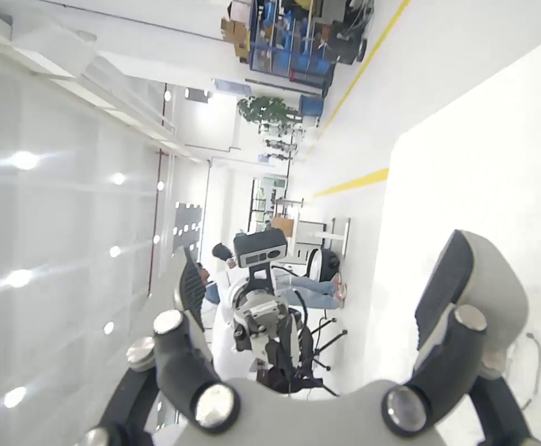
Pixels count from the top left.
In this image, is the spot at pixel (407, 295) over 1 m away from the camera?
no
Give me the range from the camera to the spot at pixel (299, 86).
5.21 m, roughly.
Is the spot at pixel (63, 67) less than 3.1 m away from where the picture was taken?
no
